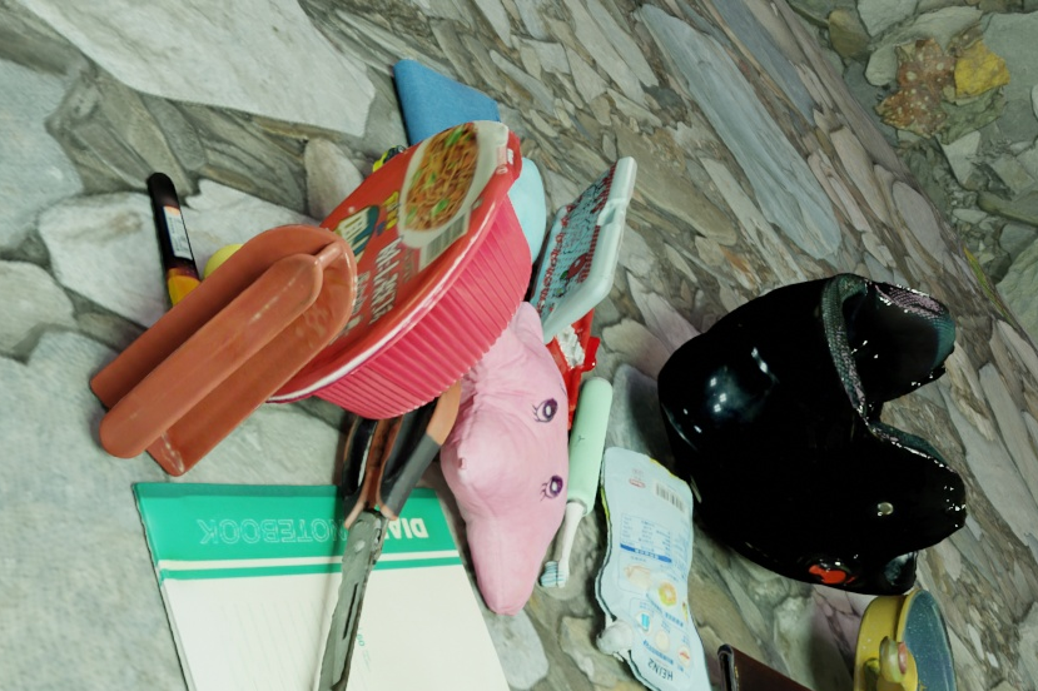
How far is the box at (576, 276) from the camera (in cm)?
86.6
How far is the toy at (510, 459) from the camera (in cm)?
69.4
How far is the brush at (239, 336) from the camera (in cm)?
53.3
